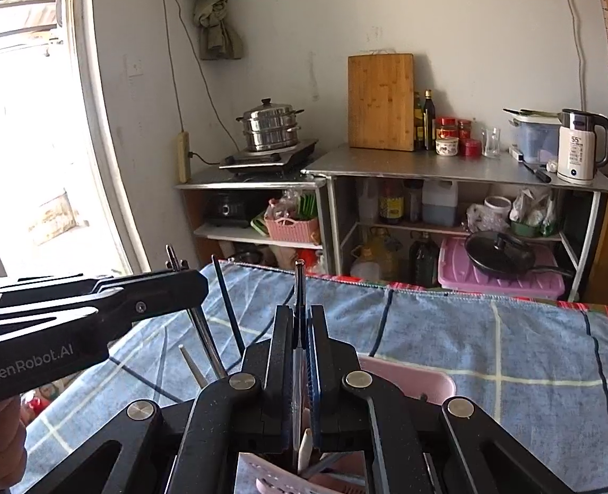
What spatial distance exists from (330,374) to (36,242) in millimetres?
4081

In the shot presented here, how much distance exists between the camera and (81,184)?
2810 millimetres

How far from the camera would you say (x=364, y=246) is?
1489mm

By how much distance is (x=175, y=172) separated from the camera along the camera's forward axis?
1.391 metres

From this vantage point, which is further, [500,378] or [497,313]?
[497,313]

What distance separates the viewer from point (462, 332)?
1.294 ft

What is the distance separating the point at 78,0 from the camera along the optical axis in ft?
2.607

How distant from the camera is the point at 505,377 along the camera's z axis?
1.039 ft

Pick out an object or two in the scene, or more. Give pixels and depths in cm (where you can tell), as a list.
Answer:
- holder (409, 380): 20.9 cm
- window (6, 91)

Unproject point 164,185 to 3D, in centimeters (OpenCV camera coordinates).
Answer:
(-62.2, -27.0, 135.2)

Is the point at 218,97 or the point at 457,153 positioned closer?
the point at 457,153

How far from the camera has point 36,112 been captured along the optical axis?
2.273 meters

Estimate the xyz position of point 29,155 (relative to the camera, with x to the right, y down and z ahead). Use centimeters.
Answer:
(-288.9, -93.8, 243.7)

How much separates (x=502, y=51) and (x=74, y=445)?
1717 millimetres

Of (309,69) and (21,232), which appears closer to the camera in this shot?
(309,69)

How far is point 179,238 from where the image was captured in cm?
148.2

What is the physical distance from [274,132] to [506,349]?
1183 millimetres

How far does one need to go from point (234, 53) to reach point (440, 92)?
3.403ft
